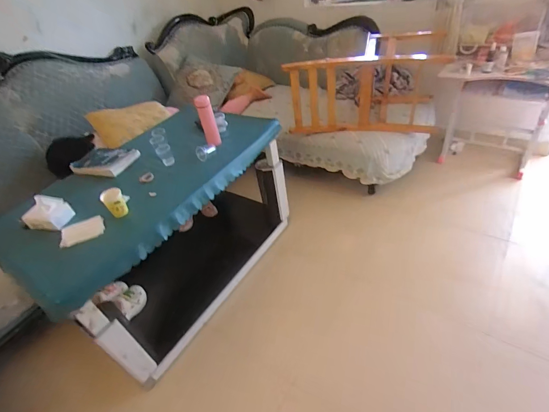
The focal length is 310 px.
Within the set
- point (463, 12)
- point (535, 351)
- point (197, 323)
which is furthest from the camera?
point (463, 12)

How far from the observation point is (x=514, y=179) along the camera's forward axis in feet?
6.411

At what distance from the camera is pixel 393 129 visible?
1880mm

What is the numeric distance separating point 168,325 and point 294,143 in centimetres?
148.9

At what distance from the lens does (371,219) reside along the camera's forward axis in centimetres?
211.1

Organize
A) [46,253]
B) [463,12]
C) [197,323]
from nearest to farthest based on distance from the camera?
[46,253] → [197,323] → [463,12]

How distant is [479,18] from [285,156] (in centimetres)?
153.3

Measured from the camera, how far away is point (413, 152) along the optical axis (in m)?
1.948

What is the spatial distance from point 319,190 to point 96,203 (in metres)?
1.327

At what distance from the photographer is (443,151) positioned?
229.5 cm

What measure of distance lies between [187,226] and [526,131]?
229.5 cm

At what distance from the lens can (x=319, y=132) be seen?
2072 mm

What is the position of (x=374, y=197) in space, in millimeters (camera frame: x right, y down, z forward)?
(683, -57, 2131)

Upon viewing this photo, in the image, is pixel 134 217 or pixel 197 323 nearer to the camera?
pixel 134 217

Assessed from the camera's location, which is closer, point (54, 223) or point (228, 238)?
point (54, 223)

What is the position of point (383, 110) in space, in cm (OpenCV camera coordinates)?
(74.6, -65.2, 212.7)

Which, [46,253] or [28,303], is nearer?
[46,253]

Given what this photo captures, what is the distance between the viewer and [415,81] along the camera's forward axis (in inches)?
87.76

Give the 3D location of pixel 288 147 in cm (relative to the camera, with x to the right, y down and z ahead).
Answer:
(9.9, -41.0, 219.1)

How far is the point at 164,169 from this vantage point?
1429 millimetres

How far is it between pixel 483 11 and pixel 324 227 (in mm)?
1711

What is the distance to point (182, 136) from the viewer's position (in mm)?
1721

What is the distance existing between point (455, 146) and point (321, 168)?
103.4 centimetres
